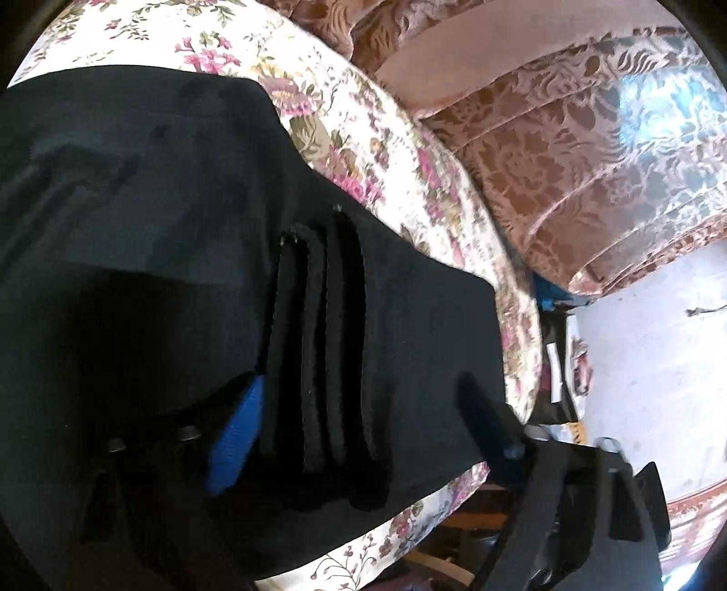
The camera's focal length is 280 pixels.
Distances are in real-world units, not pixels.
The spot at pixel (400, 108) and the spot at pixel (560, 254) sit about 19.4 inches from each other.
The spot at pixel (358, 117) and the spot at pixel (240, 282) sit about 9.7 inches from each other.
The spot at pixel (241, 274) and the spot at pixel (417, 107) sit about 15.4 inches from each other.
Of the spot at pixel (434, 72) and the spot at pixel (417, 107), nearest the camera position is the spot at pixel (434, 72).
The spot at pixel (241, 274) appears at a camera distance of 4.5 inches.
